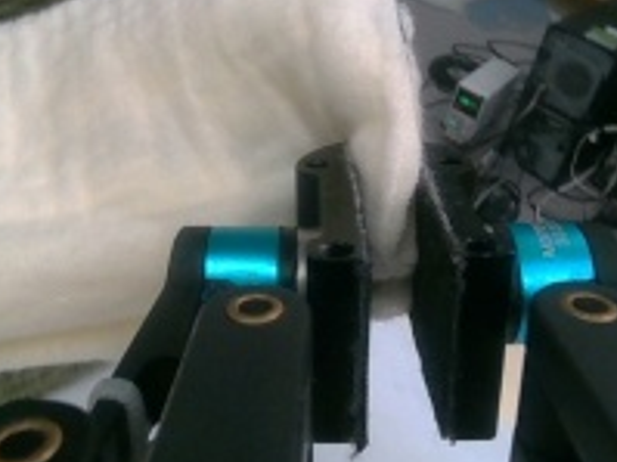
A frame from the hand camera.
The range from the camera to pixel (531, 26) is 89 inches.
Relative to pixel (466, 451), pixel (537, 175) is further back by 50 inches.
The z-distance from the camera to pixel (534, 1) is 96 inches.
The camera is separated from pixel (122, 209) by 6 inches.
Judging by eye, pixel (392, 110) is 4 inches from the camera.
